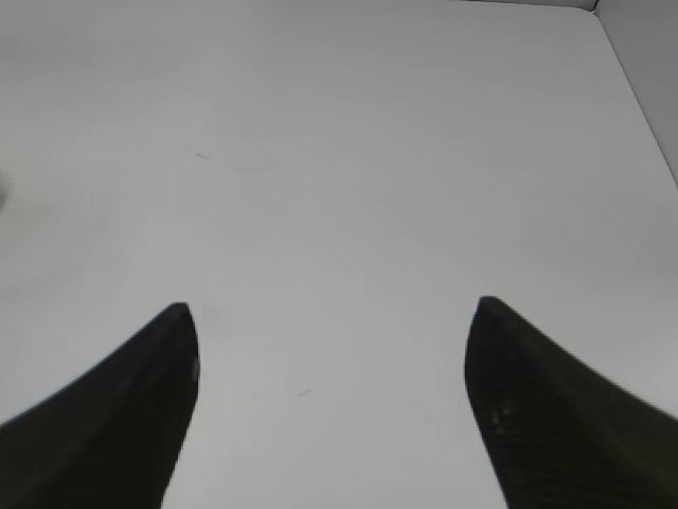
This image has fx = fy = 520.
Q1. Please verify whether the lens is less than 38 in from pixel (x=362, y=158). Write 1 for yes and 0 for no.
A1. 1

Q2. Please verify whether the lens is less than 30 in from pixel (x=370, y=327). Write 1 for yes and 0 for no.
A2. 1

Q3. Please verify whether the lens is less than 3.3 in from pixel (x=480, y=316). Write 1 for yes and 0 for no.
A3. 0

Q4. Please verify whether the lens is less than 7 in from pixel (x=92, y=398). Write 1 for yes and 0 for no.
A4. 1

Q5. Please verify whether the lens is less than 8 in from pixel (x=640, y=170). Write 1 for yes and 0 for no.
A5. 0

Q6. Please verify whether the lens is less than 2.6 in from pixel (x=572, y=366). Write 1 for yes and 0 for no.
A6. 0

